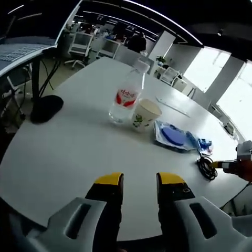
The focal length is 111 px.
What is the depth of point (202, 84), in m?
3.151
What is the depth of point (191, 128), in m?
0.553
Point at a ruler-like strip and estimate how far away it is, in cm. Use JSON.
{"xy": [174, 104], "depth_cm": 69.8}
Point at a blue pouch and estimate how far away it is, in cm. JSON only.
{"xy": [173, 135], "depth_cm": 38.2}
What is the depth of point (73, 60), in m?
2.041
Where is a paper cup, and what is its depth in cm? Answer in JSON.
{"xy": [145, 114], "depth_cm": 28.0}
